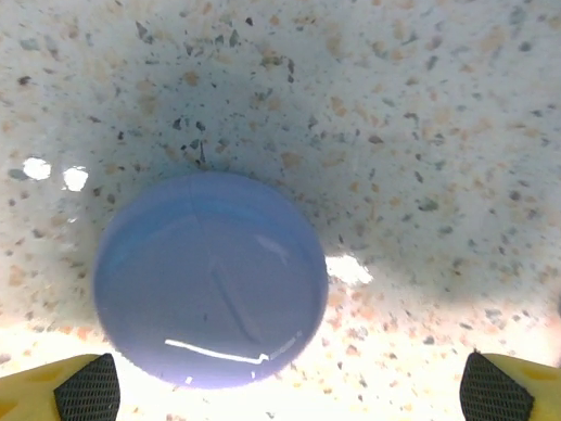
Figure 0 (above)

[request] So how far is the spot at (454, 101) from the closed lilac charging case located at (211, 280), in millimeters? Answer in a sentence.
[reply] In the real scene, the spot at (454, 101) and the closed lilac charging case located at (211, 280) are separated by 62 mm, point to point.
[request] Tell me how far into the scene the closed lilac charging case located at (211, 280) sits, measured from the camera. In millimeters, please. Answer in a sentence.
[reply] The closed lilac charging case located at (211, 280) sits 84 mm from the camera.
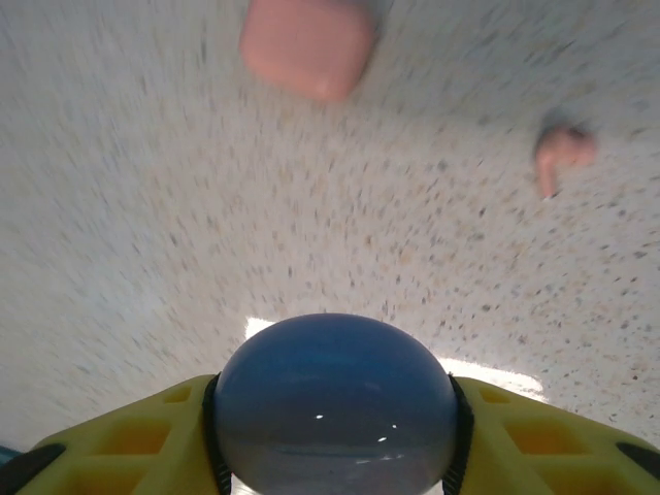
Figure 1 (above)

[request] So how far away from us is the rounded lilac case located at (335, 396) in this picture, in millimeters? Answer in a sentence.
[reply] In camera coordinates, the rounded lilac case located at (335, 396) has a depth of 72 mm.
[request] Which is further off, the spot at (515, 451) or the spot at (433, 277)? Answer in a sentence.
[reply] Given the spot at (515, 451) and the spot at (433, 277), the farther one from the lens is the spot at (433, 277).
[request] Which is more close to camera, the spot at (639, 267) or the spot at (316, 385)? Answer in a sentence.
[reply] Between the spot at (639, 267) and the spot at (316, 385), the one that comes first in depth is the spot at (316, 385).
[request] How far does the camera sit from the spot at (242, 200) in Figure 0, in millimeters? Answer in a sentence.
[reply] The distance between the camera and the spot at (242, 200) in Figure 0 comes out to 83 mm.
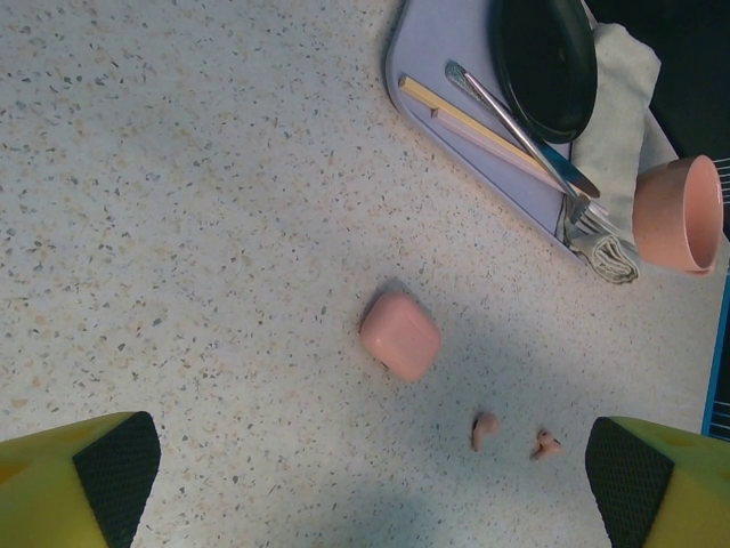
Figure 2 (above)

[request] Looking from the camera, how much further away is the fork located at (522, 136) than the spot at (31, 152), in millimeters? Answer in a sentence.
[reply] Seen from the camera, the fork located at (522, 136) lies further off than the spot at (31, 152) by about 173 mm.
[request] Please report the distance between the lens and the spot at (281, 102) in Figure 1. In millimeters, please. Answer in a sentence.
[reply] The estimated depth of the spot at (281, 102) in Figure 1 from the camera is 205 mm.
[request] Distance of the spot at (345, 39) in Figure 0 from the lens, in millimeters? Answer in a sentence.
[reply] The depth of the spot at (345, 39) in Figure 0 is 83 mm.
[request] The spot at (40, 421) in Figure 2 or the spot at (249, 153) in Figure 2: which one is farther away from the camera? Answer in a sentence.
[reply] Of the spot at (40, 421) in Figure 2 and the spot at (249, 153) in Figure 2, the one farther from the camera is the spot at (249, 153) in Figure 2.
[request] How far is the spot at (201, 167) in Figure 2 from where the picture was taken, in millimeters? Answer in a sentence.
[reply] The spot at (201, 167) in Figure 2 sits 228 mm from the camera.
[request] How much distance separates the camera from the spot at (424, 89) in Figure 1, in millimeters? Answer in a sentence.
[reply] The estimated depth of the spot at (424, 89) in Figure 1 from the camera is 188 mm.
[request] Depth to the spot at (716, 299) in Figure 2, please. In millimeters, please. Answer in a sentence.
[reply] The range from the camera to the spot at (716, 299) in Figure 2 is 713 mm.
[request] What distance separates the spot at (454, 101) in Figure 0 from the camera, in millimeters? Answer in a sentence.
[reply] The picture puts the spot at (454, 101) in Figure 0 at a depth of 89 mm.
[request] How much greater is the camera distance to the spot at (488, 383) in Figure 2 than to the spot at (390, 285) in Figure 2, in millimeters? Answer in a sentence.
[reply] The spot at (488, 383) in Figure 2 is more remote from the camera than the spot at (390, 285) in Figure 2 by 65 mm.
